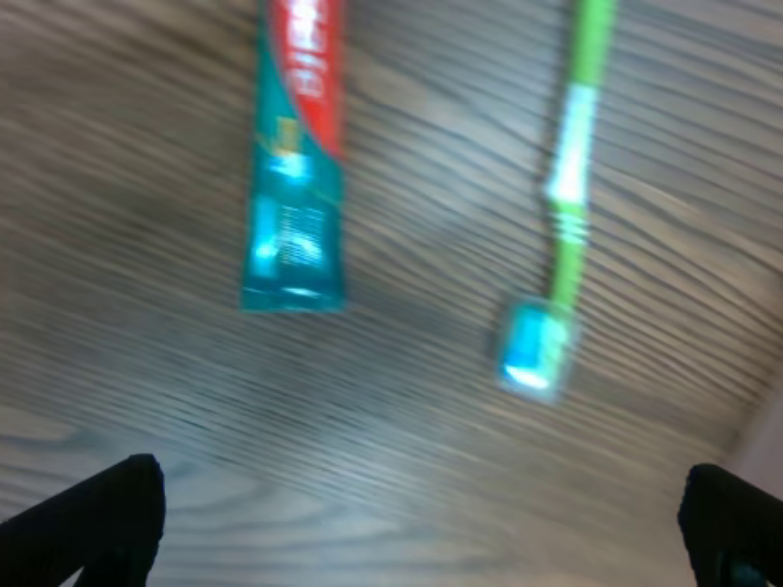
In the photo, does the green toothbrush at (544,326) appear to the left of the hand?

No

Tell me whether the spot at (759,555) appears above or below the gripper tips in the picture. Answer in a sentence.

The spot at (759,555) appears below the gripper tips in the picture.

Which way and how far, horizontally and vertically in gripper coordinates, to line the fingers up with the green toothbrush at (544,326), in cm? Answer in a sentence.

The gripper should go 4.4 centimetres to the right and 2.5 centimetres down.

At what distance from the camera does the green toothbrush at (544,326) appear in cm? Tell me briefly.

The depth of the green toothbrush at (544,326) is 19.8 centimetres.

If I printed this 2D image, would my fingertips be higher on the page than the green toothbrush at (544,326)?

No.

